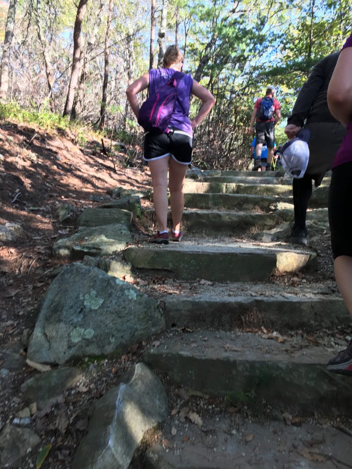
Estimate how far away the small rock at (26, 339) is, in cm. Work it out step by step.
Endpoints: (28, 328), (23, 349)
Physical span ≈ 13.3 cm
Span in the image = √((28 − 23)² + (349 − 328)²) = 22 px
Focal length ≈ 310 px
Depth = focal length × physical span / span in the image = 310 × 13.3 / 22 = 187.4 cm
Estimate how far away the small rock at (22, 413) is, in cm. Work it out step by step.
Endpoints: (16, 414), (30, 414)
Physical span ≈ 6.8 cm
Span in the image = 30 − 16 = 14 px
Depth = focal length × physical span / span in the image = 310 × 6.8 / 14 = 150.6 cm
